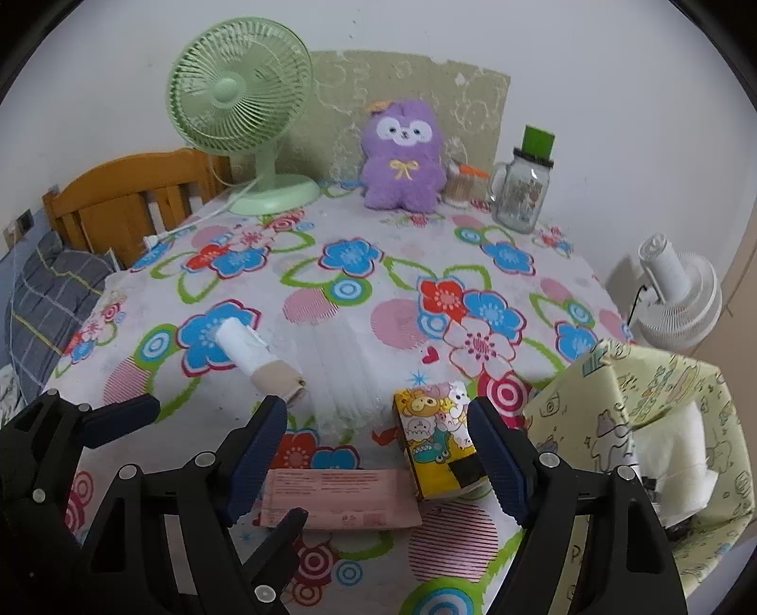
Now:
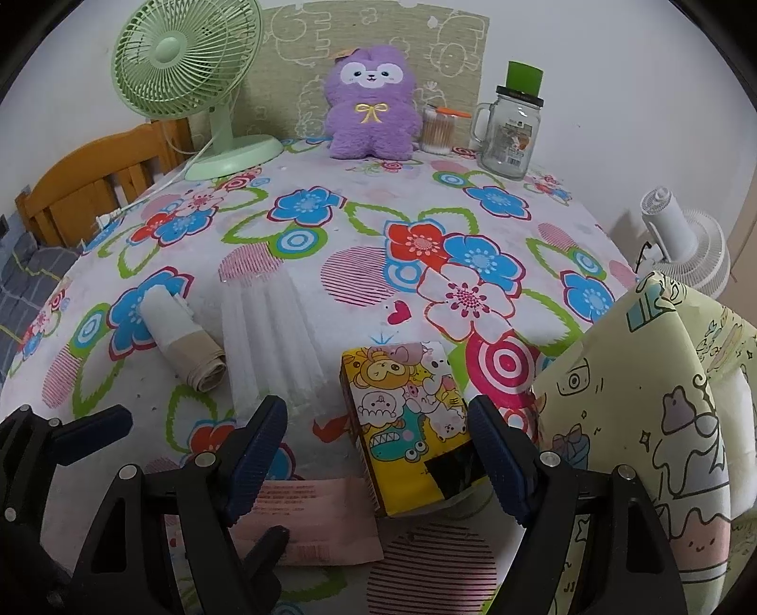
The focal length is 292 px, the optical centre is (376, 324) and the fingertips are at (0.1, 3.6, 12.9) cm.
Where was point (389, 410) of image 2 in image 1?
[425, 431]
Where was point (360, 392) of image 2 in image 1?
[406, 419]
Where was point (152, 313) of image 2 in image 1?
[231, 342]
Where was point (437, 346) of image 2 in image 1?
[459, 384]
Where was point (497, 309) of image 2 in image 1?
[502, 354]
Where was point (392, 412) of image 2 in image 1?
[428, 432]
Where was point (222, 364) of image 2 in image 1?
[302, 388]
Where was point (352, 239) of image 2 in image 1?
[392, 292]
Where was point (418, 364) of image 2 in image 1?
[446, 397]
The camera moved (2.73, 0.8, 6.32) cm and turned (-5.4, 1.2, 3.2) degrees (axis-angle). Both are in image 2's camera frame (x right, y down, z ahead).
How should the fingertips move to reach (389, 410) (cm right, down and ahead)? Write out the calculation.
Same point in image 1: (425, 431)
Lens distortion: too large to triangulate
Depth ≈ 11.3 cm
Right of the camera = (x - centre x) × depth / focal length = (389 - 376) × 11.3 / 292 = 0.5 cm
Down from the camera = (y - centre y) × depth / focal length = (410 - 324) × 11.3 / 292 = 3.3 cm
Offset = (right, down, depth) - fingertips = (0.5, 3.3, 11.3) - (0.1, 3.6, 12.9) = (0.4, -0.3, -1.6) cm
Would the fingertips close on that exact spot? yes
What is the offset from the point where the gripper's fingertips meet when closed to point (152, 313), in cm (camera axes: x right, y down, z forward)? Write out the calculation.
Same point in image 1: (231, 342)
Lens distortion: too large to triangulate
Depth ≈ 15.2 cm
Right of the camera ≈ -14.8 cm
Down from the camera ≈ -0.7 cm
Offset = (right, down, depth) - fingertips = (-14.8, -0.7, 15.2) - (0.1, 3.6, 12.9) = (-14.9, -4.3, 2.3) cm
Would the fingertips close on that exact spot? no
